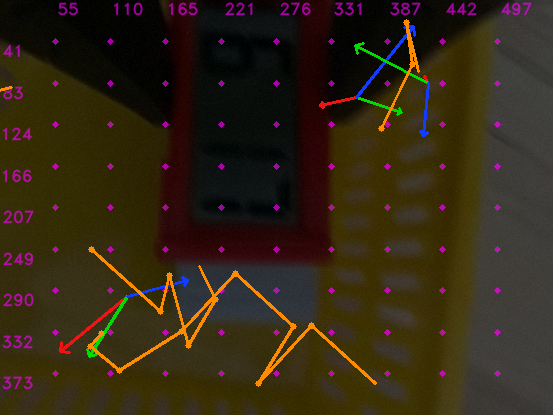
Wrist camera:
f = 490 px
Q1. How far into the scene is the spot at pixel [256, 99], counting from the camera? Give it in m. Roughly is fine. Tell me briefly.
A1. Depth: 0.10 meters.

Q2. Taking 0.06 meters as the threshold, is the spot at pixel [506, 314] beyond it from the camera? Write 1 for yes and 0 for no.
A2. 1

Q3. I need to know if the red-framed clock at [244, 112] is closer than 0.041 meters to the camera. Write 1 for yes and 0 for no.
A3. 0

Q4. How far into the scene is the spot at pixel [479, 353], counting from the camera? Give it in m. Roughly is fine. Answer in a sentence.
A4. The depth is 0.14 meters.

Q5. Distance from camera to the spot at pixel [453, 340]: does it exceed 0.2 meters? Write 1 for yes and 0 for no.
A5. 0

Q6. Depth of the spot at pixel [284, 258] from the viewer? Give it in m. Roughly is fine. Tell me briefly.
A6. Around 0.10 meters.

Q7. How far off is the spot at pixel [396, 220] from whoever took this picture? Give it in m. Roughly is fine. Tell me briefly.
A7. 0.11 meters.

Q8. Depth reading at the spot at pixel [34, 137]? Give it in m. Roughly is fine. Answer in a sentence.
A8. I'd say 0.13 meters.

